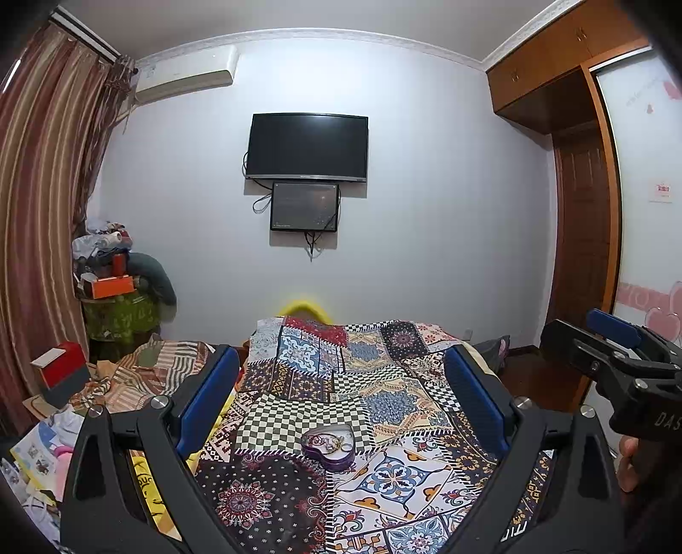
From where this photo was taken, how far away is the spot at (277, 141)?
It's about 1.39 m away.
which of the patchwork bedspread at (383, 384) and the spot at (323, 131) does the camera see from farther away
The spot at (323, 131).
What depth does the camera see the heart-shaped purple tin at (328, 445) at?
Looks like 0.39 m.
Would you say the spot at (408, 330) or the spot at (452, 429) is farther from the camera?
I'd go with the spot at (408, 330).
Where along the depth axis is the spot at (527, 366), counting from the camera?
It's about 1.67 m away.
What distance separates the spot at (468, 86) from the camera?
Estimated at 1.48 m.
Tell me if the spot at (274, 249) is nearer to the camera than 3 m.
yes
